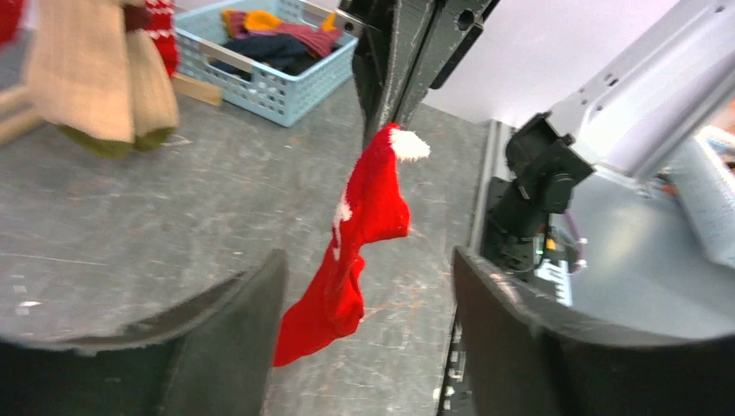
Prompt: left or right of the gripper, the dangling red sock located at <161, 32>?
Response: left

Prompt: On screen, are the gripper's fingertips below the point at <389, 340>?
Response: no

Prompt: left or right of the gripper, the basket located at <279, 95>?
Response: left

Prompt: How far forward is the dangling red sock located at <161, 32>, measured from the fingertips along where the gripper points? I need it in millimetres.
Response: 325 millimetres

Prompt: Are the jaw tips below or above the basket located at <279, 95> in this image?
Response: below

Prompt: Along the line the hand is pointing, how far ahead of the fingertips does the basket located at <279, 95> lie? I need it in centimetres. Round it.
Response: 36 centimetres

